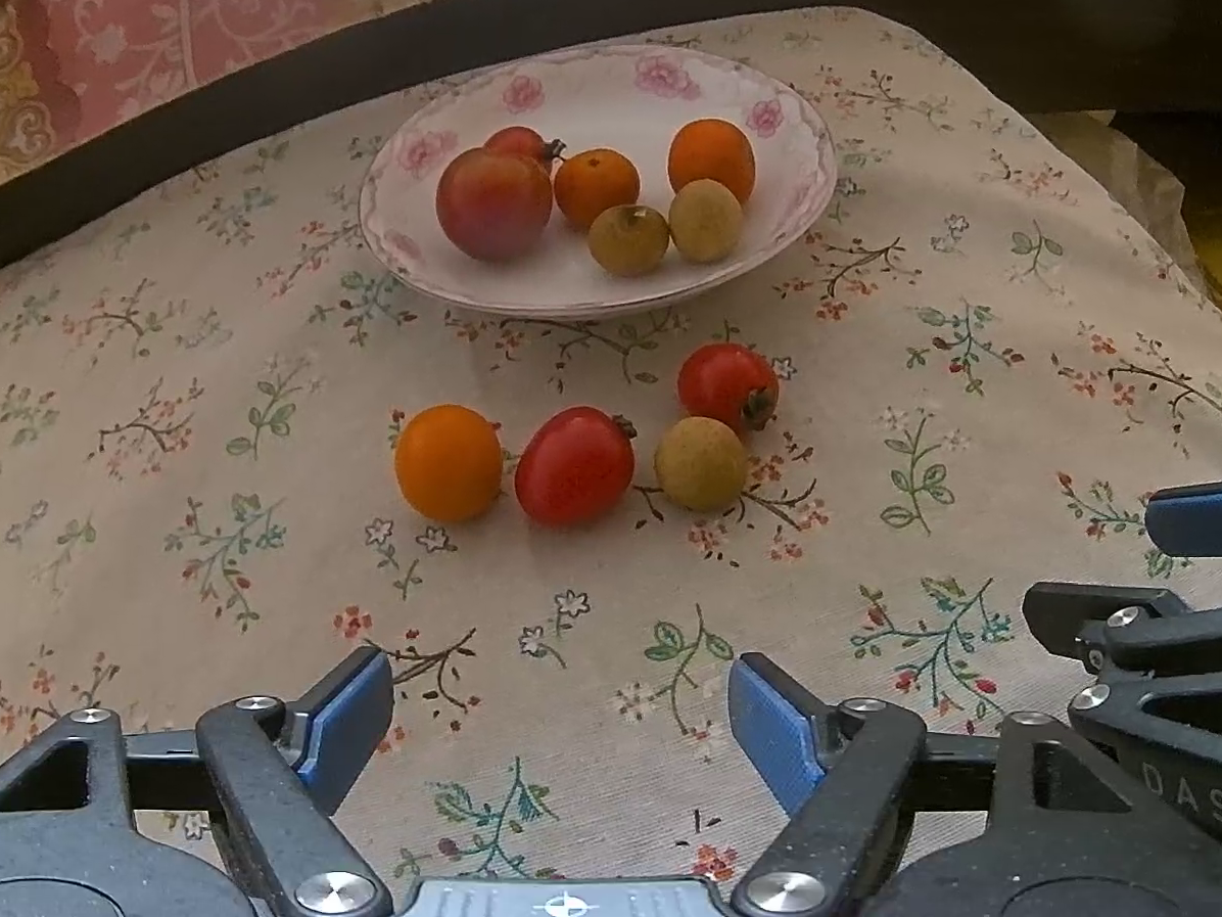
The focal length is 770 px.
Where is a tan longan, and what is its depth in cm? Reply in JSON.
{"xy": [701, 462], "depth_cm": 20.6}
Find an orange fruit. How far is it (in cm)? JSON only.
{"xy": [448, 462], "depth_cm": 20.9}
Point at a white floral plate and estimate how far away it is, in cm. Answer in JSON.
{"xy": [803, 138], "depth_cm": 26.5}
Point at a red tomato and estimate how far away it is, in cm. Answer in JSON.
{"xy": [573, 465], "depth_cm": 20.8}
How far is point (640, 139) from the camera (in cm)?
31.1
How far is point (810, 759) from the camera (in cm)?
10.0
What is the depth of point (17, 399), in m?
0.29
